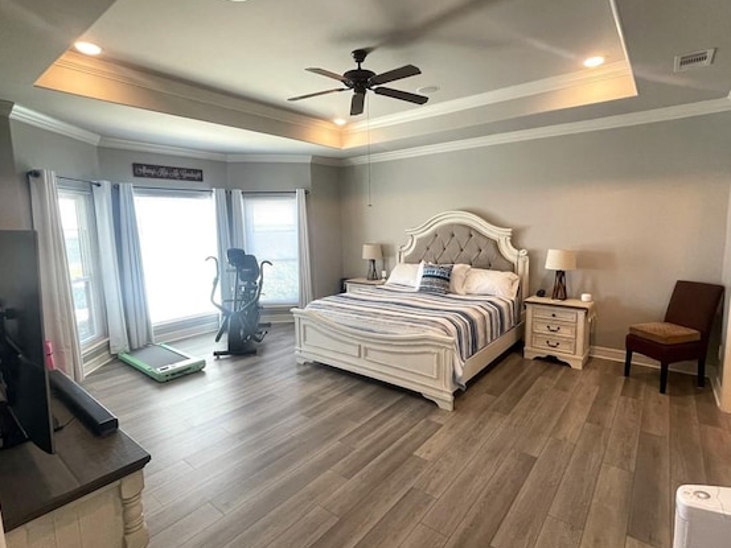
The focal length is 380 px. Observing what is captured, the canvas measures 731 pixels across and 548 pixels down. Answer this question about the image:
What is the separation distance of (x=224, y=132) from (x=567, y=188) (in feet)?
12.7

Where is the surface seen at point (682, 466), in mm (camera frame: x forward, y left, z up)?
(2301, -1986, -1206)

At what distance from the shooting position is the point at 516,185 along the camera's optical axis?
14.7ft

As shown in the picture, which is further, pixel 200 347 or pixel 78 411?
pixel 200 347

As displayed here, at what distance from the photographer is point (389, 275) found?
583cm

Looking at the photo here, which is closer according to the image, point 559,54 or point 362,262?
point 559,54

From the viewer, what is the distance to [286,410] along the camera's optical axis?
10.6ft

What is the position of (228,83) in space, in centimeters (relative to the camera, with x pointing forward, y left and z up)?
(354, 126, 176)

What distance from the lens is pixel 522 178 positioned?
444 centimetres

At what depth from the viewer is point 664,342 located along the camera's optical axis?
314 cm

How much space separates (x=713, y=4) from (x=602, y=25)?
768 mm

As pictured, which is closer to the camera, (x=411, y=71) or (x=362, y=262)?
(x=411, y=71)

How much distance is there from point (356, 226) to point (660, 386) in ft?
14.5

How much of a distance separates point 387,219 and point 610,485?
4.28 meters

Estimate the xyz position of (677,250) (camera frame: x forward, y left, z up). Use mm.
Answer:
(3559, -3041, 233)

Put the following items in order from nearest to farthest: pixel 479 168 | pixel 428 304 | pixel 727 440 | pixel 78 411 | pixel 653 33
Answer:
1. pixel 78 411
2. pixel 653 33
3. pixel 727 440
4. pixel 428 304
5. pixel 479 168

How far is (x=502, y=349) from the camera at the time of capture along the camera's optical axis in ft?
13.2

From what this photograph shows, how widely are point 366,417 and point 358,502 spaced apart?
3.02 feet

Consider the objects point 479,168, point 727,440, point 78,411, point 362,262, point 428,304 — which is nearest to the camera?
point 78,411

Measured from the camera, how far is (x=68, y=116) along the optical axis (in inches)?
143

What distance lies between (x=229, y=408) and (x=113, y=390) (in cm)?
132

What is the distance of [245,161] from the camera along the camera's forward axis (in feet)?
18.6

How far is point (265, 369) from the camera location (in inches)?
164
